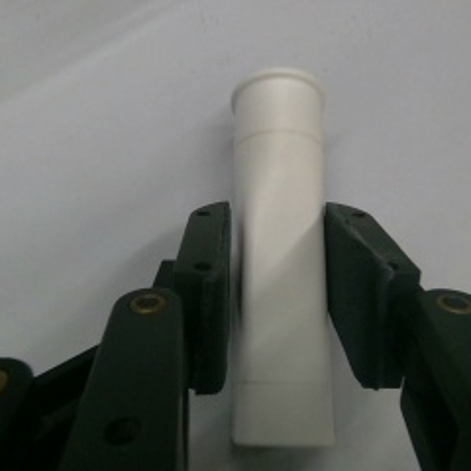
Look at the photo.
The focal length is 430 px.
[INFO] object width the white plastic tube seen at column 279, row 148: 0.02 metres
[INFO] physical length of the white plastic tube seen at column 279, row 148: 0.08 metres
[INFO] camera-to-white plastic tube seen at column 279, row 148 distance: 0.10 metres
